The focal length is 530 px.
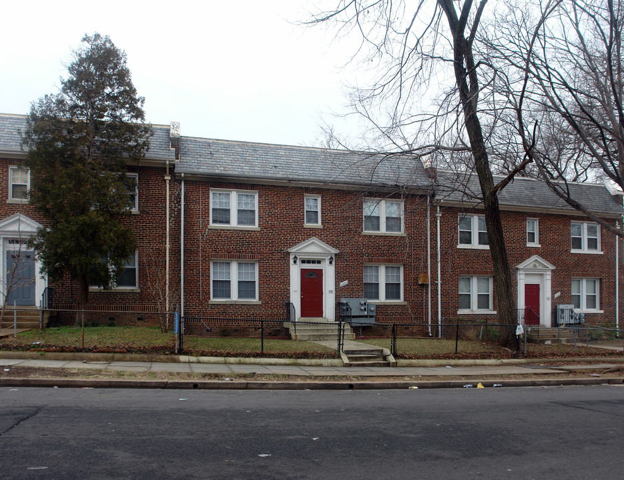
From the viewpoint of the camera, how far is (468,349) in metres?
16.5

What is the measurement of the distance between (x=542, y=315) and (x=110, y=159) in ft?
63.9

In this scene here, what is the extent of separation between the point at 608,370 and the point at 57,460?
14.8 m

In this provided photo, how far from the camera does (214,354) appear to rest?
1358cm

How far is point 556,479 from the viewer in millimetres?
5609

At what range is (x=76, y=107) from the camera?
16906mm

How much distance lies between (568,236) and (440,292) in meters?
7.50

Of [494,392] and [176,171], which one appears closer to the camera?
[494,392]

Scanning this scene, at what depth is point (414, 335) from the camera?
21531 millimetres

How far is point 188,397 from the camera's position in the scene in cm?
950

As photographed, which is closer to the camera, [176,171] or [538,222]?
[176,171]

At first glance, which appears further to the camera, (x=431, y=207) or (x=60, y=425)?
(x=431, y=207)

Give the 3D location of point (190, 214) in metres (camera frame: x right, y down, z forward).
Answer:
(-4.49, -0.95, 19.45)

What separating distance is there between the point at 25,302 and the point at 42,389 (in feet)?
31.5

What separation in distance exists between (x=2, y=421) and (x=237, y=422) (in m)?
3.12

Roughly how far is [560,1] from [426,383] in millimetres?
10502

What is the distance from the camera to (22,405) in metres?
8.10

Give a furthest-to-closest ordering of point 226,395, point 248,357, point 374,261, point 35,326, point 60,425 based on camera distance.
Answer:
point 374,261, point 35,326, point 248,357, point 226,395, point 60,425

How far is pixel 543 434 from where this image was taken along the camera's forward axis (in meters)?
7.52

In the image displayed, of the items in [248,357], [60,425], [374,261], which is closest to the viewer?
[60,425]

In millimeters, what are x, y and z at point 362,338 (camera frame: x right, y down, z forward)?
(1888, 3665, 19594)

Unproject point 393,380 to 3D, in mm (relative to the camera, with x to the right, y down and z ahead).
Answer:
(1916, 3305, 12383)

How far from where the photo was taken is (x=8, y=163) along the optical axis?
1816 centimetres
